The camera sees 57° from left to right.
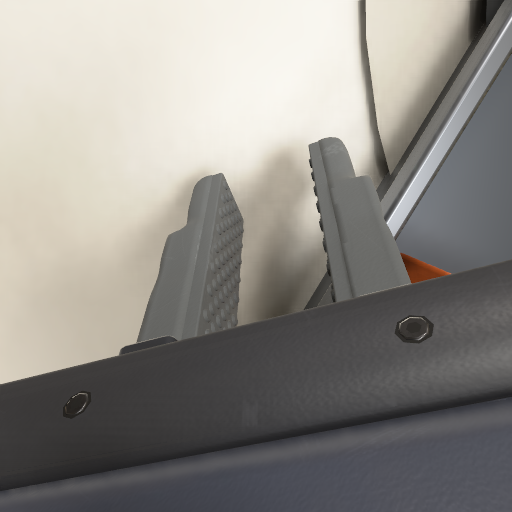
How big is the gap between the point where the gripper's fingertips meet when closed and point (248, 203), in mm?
25

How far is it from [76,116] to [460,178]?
136 millimetres

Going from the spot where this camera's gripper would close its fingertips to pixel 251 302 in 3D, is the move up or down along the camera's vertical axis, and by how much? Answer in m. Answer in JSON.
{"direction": "down", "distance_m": 0.042}

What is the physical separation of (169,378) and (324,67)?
13.9cm

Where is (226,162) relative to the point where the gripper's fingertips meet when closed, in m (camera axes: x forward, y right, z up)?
(0.019, -0.017, 0.011)

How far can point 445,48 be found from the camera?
170 mm

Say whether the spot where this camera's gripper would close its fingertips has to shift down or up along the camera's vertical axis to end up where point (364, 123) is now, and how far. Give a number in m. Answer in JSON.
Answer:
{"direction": "up", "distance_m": 0.026}

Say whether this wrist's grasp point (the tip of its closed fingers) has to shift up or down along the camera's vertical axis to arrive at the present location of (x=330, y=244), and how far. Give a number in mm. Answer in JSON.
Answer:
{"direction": "down", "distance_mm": 21}

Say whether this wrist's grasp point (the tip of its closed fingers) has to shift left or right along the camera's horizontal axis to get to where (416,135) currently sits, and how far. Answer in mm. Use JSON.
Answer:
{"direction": "right", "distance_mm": 53}

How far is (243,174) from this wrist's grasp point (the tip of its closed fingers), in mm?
24

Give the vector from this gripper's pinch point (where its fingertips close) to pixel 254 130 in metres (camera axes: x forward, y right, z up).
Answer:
(0.018, -0.007, 0.022)

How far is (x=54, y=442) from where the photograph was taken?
0.219 feet

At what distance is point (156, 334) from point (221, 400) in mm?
39

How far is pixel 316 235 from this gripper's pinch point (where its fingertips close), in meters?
0.037

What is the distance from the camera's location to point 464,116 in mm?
148

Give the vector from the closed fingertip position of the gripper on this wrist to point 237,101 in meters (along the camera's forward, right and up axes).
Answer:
(0.016, -0.013, 0.032)

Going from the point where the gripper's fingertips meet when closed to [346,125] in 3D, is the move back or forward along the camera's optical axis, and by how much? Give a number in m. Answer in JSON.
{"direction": "forward", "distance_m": 0.022}

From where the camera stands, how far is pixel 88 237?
0.173 m

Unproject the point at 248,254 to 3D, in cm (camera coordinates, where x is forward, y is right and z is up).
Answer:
(18.1, -0.3, 0.1)

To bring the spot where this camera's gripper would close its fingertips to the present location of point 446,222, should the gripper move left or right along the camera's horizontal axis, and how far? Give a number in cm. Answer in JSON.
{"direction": "right", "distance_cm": 6.2}
